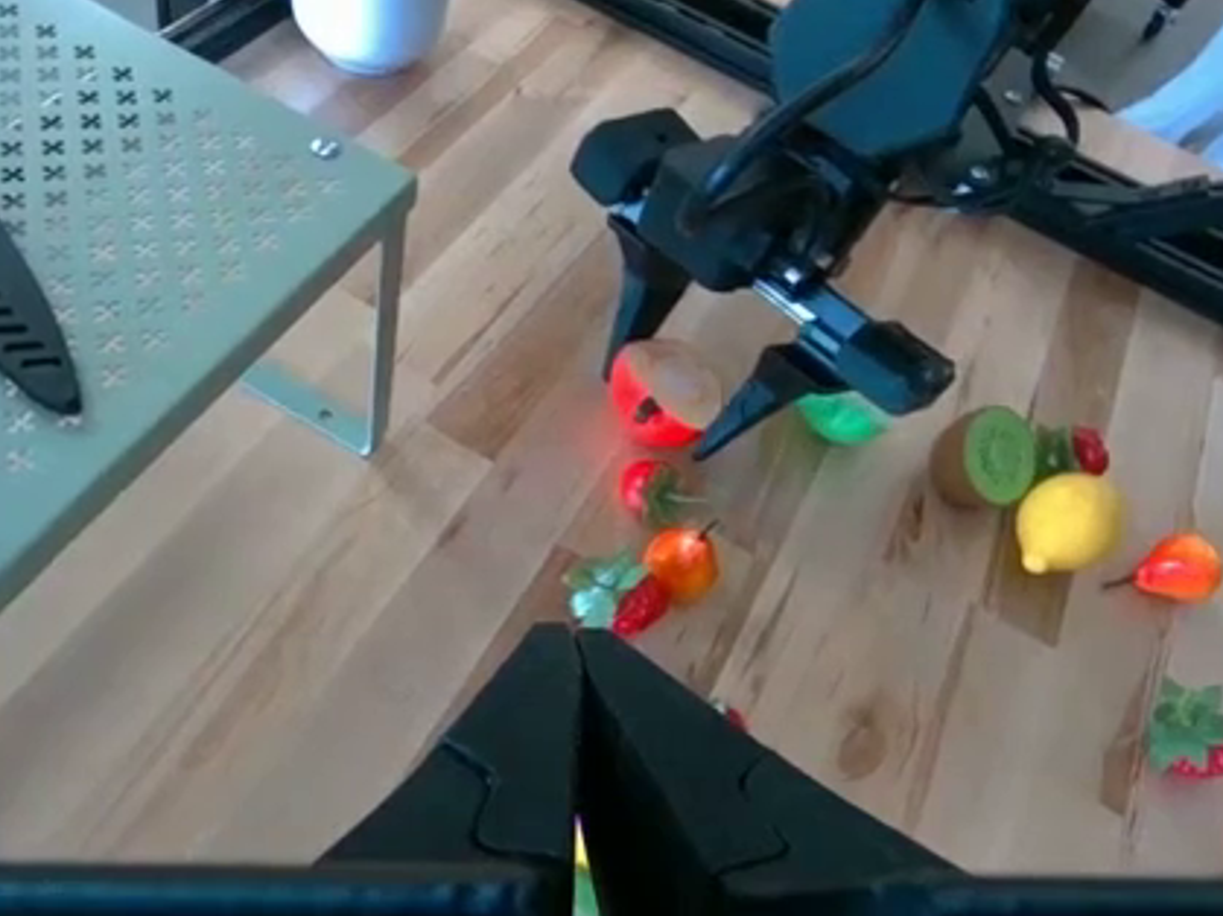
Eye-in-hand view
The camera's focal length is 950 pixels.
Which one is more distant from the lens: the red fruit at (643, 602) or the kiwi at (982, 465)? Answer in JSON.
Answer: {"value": "kiwi"}
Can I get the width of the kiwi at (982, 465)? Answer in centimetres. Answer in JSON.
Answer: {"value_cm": 4.7}
